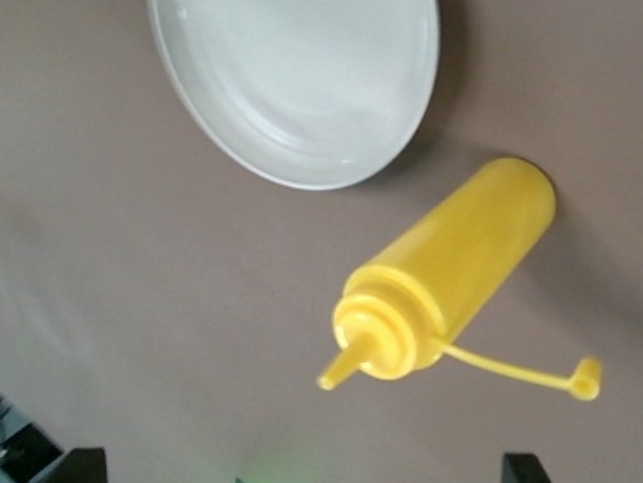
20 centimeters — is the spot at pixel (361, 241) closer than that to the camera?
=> no
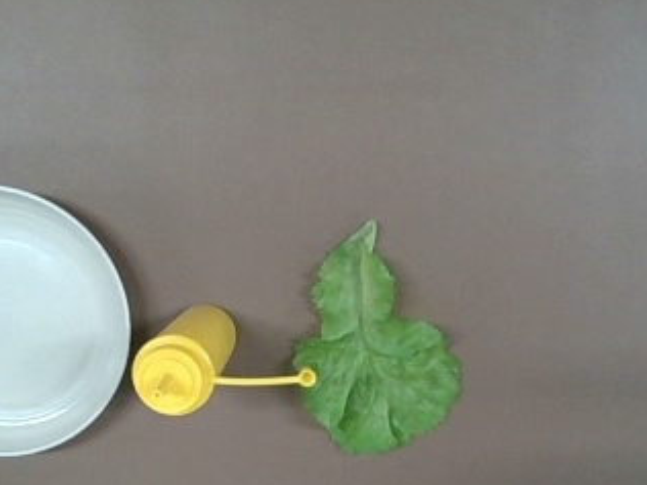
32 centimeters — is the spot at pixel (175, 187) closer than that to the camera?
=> no
